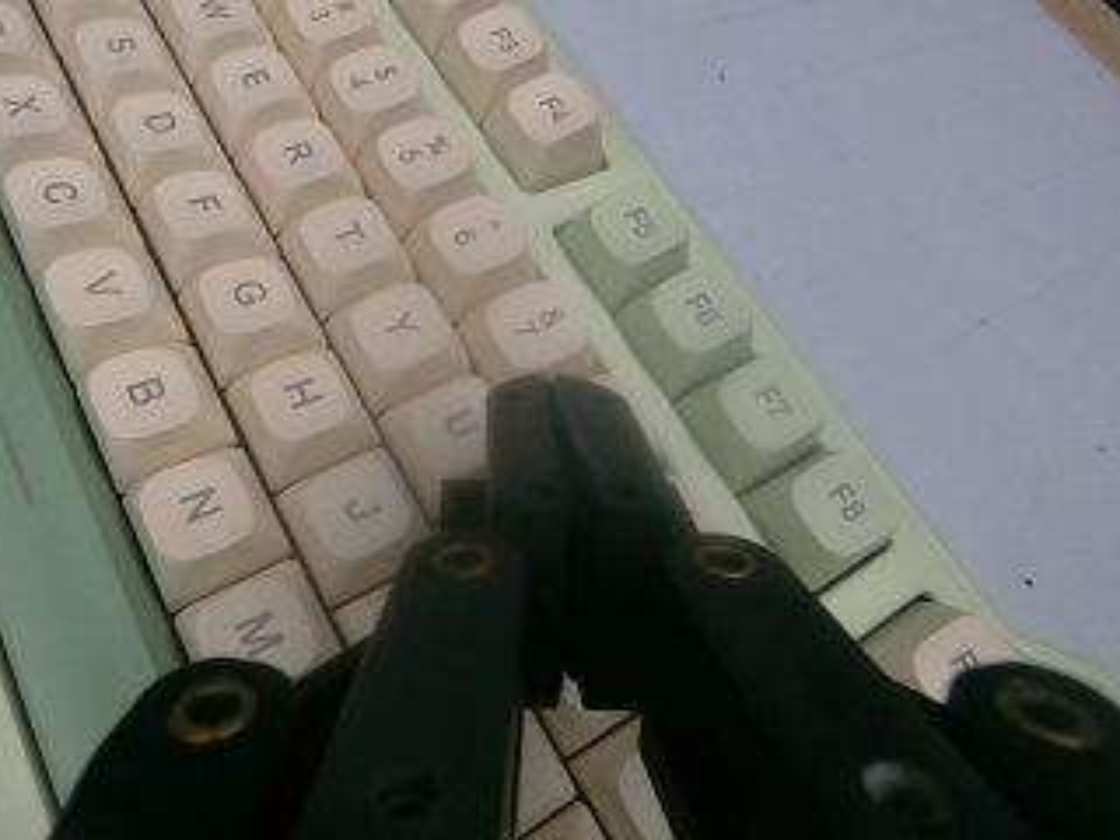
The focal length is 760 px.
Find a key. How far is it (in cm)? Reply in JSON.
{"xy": [208, 530], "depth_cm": 9.9}
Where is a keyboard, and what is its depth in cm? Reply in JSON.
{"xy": [187, 236], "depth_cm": 11.9}
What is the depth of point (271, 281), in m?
0.12
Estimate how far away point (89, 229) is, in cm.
11.6
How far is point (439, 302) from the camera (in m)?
0.12
